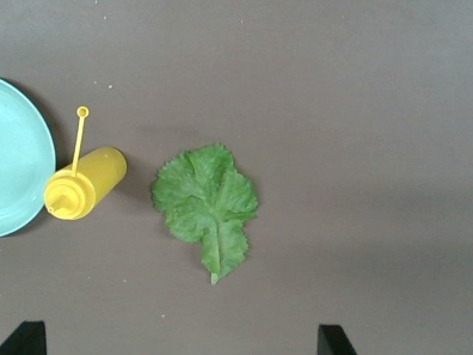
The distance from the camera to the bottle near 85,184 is 41.1 centimetres.
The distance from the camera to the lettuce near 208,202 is 55.1 centimetres.
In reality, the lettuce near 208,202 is 11.1 centimetres wide.
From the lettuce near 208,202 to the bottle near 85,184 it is 17.8 centimetres.
